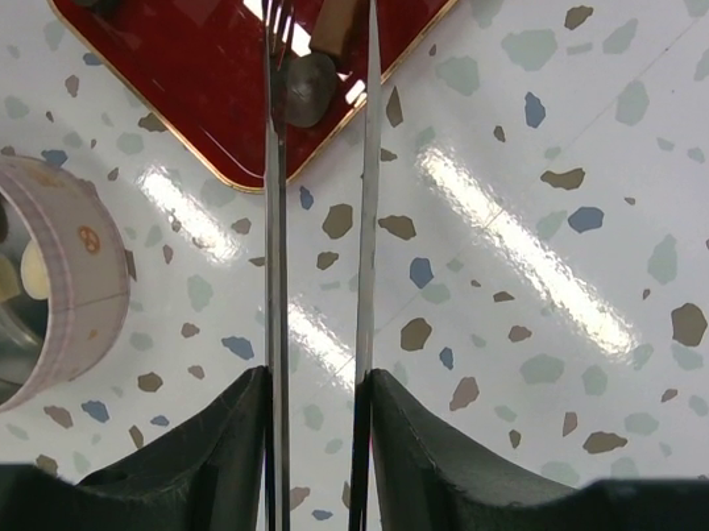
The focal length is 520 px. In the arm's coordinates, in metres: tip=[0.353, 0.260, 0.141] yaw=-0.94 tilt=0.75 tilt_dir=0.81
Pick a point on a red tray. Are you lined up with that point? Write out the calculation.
Red tray: at (185, 50)
Going straight down, the gripper lands at: (361, 319)
Gap right in the picture ≈ -0.090 m
Gap up in the picture ≈ 0.138 m
Picture right, in the arm's axes = (cos(yaw), sin(yaw)) = (cos(-0.94), sin(-0.94)) = (0.590, -0.808)
Picture up, in the arm's axes = (-sin(yaw), cos(yaw)) = (0.808, 0.590)
Move = gap right × picture right + gap up × picture up = -0.090 × (0.590, -0.808) + 0.138 × (0.808, 0.590) = (0.058, 0.154) m
Goal = tip + move = (0.353, 0.260) + (0.058, 0.154) = (0.411, 0.414) m
Length of the move = √(0.058² + 0.154²) = 0.165 m
Lined up (within 0.02 m)? 0.165 ≥ 0.02, so no
